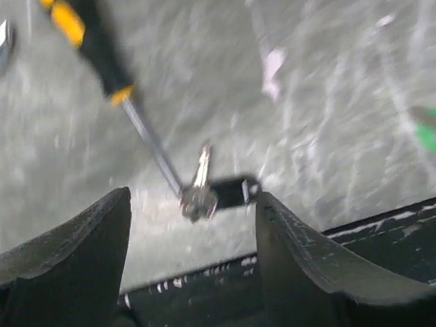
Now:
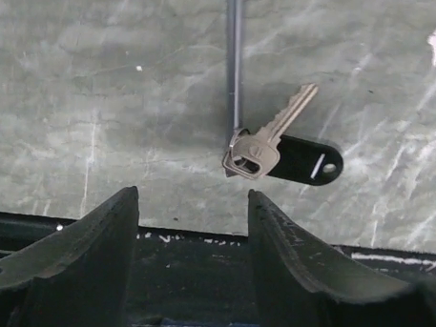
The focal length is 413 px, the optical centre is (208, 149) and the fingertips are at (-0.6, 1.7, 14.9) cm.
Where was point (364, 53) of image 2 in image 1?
[231, 114]
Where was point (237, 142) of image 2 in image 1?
[183, 197]
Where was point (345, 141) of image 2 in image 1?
[254, 168]
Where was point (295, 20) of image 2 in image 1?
[181, 116]
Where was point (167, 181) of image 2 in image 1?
[160, 241]
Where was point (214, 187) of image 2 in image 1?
[190, 233]
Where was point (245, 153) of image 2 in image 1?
[191, 202]
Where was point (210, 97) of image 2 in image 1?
[157, 179]
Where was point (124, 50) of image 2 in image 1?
[98, 175]
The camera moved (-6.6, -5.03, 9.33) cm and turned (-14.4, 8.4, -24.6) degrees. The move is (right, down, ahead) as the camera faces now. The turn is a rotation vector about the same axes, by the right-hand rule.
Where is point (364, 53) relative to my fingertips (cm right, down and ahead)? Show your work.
Match in image 1: (231, 114)
Lens distortion: small
With the camera's turn undone = (231, 114) rotated by (14.4, -8.4, 24.6) degrees = (208, 9)
Shift in x = 208 - 364 = -156 px
Pixels from centre = 208 - 208 = 0 px
Depth = (focal length × move right - pixels from centre × move ahead) / shift = (413 × (-6.6) - 0 × 9.33) / (-156) = (-2725.8 - 0) / (-156) = -2725.8 / (-156) = 17.5 cm
Right of the camera = (x - centre x) × depth / focal length = (364 - 208) × 17.5 / 413 = 6.6 cm
Down from the camera = (y - centre y) × depth / focal length = (53 - 149) × 17.5 / 413 = -4.1 cm
Offset = (right, down, depth) - fingertips = (6.6, -4.1, 17.5) - (-0.6, 1.7, 14.9) = (7.2, -5.8, 2.6) cm
Between the fingers? no
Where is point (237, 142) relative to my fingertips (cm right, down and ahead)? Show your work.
Match in image 1: (183, 197)
Lens distortion: small
With the camera's turn undone = (183, 197) rotated by (14.4, -8.4, 24.6) degrees = (127, 67)
Shift in x = 127 - 237 = -110 px
Pixels from centre = 127 - 208 = -81 px
Depth = (focal length × move right - pixels from centre × move ahead) / shift = (413 × (-6.6) - (-81) × 9.33) / (-110) = (-2725.8 - (-755.73)) / (-110) = -1970.07 / (-110) = 17.9 cm
Right of the camera = (x - centre x) × depth / focal length = (237 - 208) × 17.9 / 413 = 1.3 cm
Down from the camera = (y - centre y) × depth / focal length = (142 - 149) × 17.9 / 413 = -0.3 cm
Offset = (right, down, depth) - fingertips = (1.3, -0.3, 17.9) - (-0.6, 1.7, 14.9) = (1.9, -2.0, 3.0) cm
Between the fingers? no
